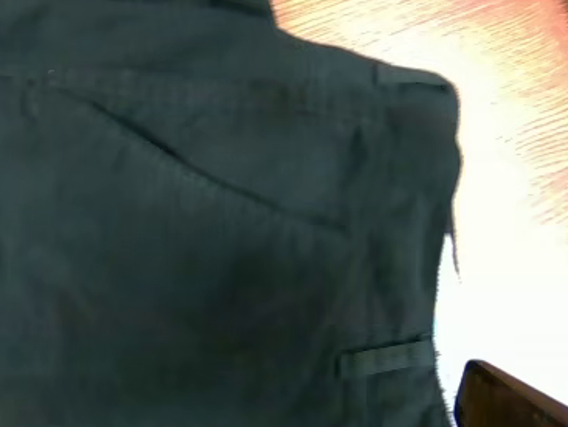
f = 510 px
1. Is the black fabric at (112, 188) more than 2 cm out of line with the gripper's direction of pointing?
Yes
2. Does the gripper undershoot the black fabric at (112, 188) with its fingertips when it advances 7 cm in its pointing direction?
Yes
